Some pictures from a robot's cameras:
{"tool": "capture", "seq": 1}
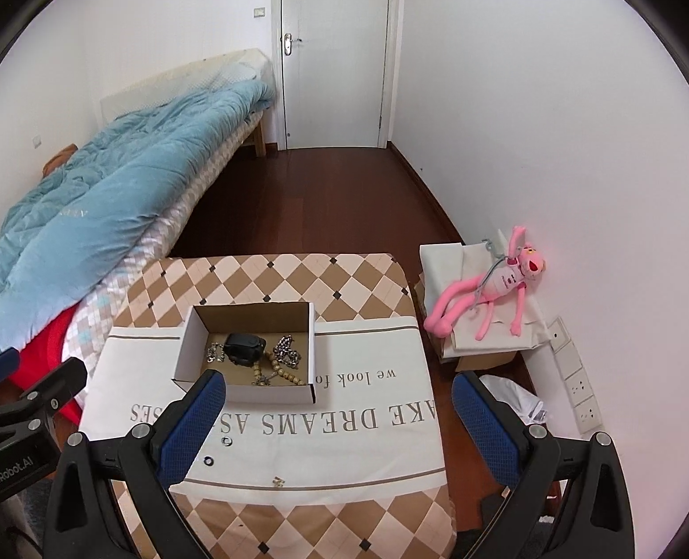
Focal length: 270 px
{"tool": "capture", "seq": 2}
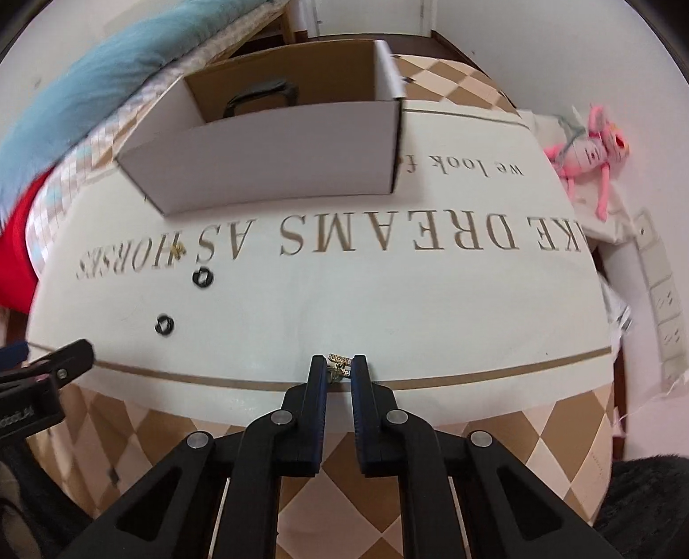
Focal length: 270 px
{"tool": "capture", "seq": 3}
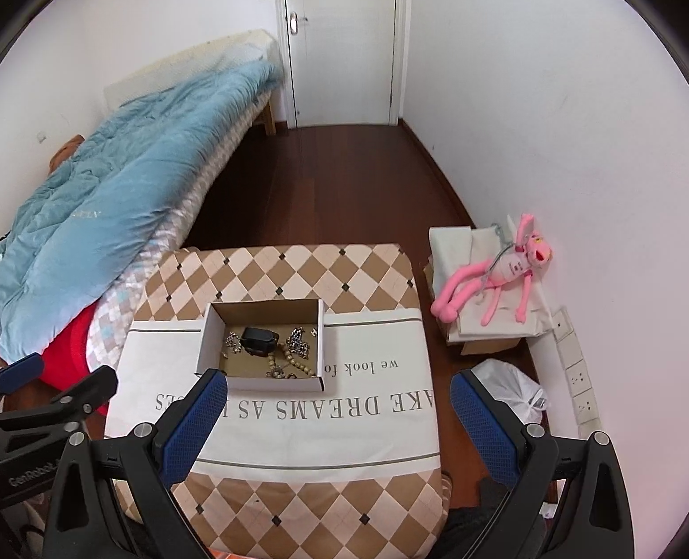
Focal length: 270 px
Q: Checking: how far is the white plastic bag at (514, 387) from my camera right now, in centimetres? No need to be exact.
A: Relative to the camera, the white plastic bag at (514, 387) sits at a depth of 63cm.
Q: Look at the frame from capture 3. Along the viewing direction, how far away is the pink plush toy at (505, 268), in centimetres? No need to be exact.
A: Along the camera's viewing axis, the pink plush toy at (505, 268) is 74cm out.
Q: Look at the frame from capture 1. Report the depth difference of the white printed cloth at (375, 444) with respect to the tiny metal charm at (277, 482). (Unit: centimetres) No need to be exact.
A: Seen from the camera, the white printed cloth at (375, 444) lies further off than the tiny metal charm at (277, 482) by about 4cm.
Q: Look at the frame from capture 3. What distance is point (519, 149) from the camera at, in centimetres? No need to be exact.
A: The depth of point (519, 149) is 73cm.
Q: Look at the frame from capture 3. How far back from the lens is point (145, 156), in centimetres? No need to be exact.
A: Point (145, 156) appears at a camera distance of 55cm.
